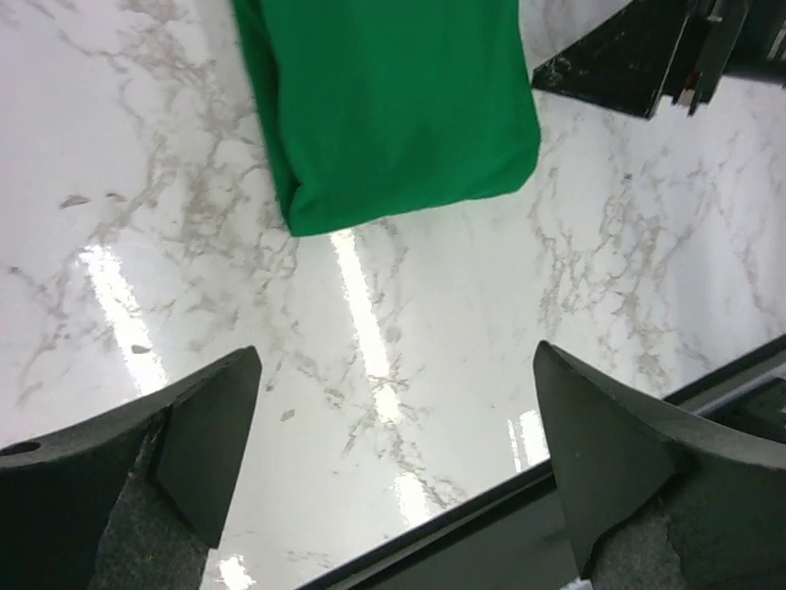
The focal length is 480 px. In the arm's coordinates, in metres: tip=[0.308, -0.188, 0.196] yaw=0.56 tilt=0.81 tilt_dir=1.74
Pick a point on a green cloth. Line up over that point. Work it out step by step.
Green cloth: at (397, 110)
Going straight down, the gripper lands at: (295, 287)
Offset right in the picture ≈ 0.060 m
Offset up in the picture ≈ 0.110 m
Picture right, in the arm's axes = (cos(yaw), sin(yaw)) = (cos(0.56), sin(0.56)) = (0.847, 0.531)
Picture up, in the arm's axes = (-sin(yaw), cos(yaw)) = (-0.531, 0.847)
Move = offset right × picture right + offset up × picture up = 0.060 × (0.847, 0.531) + 0.110 × (-0.531, 0.847) = (-0.008, 0.125) m
Target = tip + move = (0.308, -0.188) + (-0.008, 0.125) = (0.300, -0.063) m
Distance to move = √((-0.008)² + 0.125²) = 0.125 m
Lined up to begin with (within 0.02 m)? 0.125 ≥ 0.02, so no
